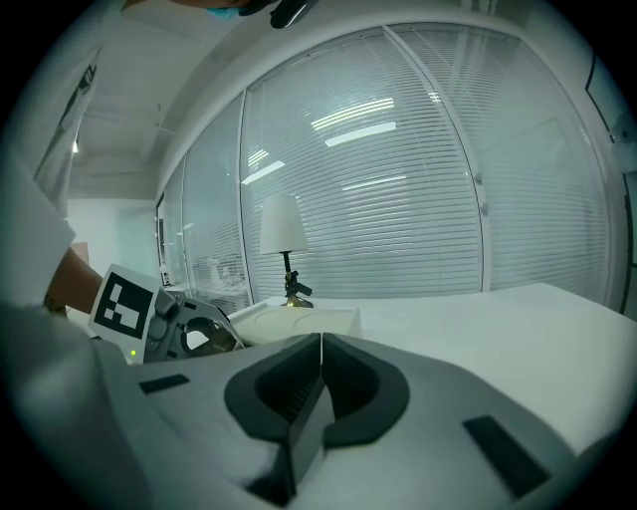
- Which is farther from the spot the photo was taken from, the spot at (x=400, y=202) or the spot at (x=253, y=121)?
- the spot at (x=253, y=121)
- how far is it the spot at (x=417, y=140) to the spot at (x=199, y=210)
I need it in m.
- about 1.564 m
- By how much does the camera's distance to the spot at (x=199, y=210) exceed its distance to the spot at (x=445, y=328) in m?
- about 0.825 m
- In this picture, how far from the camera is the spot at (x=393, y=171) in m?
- about 0.475 m
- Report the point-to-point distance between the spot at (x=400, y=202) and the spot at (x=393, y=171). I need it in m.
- about 0.120 m
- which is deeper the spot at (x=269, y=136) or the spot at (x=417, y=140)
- the spot at (x=269, y=136)
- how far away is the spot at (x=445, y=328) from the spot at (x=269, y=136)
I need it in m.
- about 1.099 m
